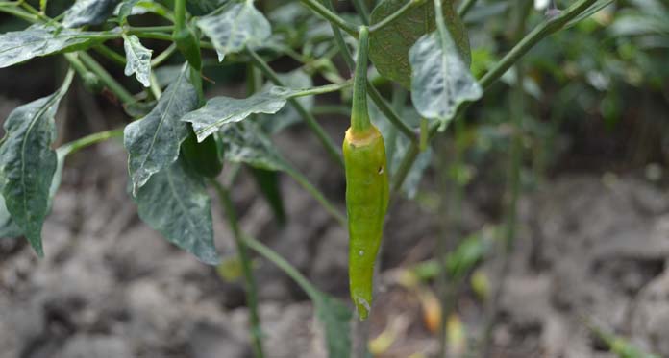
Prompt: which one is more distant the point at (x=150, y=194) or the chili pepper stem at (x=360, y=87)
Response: the point at (x=150, y=194)

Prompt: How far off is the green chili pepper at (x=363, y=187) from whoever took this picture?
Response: approximately 14.9 inches

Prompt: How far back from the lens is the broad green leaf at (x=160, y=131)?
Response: approximately 15.6 inches

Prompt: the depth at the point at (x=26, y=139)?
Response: approximately 16.7 inches

